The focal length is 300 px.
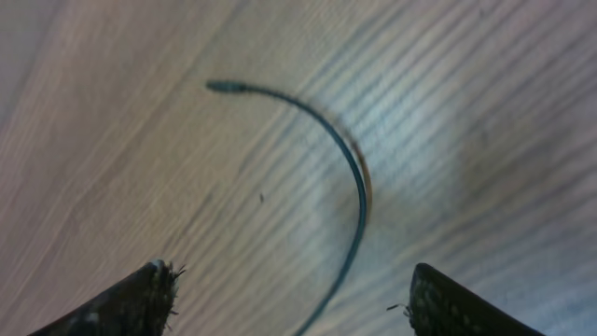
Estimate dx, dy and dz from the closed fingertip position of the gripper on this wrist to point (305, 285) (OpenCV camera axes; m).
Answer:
(0.007, 0.049, 0.120)

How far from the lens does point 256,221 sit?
0.228 m

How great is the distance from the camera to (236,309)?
0.239m

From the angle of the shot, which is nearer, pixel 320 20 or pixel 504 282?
pixel 504 282

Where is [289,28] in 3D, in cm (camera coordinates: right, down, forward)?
(-0.4, -9.7, 21.1)

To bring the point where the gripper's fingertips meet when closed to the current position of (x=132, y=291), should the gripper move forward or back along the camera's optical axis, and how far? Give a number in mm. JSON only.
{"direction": "back", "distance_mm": 25}

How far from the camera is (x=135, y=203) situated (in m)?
0.277

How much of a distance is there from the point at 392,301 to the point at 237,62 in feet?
0.655

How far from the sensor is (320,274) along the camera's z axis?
8.28 inches

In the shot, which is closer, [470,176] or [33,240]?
[470,176]

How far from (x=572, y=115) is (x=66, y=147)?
0.413 meters

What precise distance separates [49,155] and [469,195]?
1.305 ft

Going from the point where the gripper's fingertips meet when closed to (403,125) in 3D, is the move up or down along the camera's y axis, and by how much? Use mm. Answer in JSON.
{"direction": "up", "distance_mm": 60}

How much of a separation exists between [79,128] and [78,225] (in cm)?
10.0

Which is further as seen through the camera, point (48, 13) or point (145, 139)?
point (48, 13)

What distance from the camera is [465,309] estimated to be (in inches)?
2.70

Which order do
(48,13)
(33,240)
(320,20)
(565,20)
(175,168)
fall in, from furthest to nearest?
(33,240) → (48,13) → (175,168) → (320,20) → (565,20)

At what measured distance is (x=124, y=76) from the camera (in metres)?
0.275

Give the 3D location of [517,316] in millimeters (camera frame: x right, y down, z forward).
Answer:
(123, 83, 166)

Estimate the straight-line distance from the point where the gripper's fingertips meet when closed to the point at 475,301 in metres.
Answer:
0.049

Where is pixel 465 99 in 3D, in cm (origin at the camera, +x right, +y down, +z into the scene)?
(9.6, -3.8, 17.1)

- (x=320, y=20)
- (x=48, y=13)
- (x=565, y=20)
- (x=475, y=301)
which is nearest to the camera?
(x=475, y=301)

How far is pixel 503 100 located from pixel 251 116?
0.522ft

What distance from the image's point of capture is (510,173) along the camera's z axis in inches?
6.47

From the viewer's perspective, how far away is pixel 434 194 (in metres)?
0.180

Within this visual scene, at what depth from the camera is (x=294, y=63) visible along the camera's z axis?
0.211 metres

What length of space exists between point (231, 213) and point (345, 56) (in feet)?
0.465
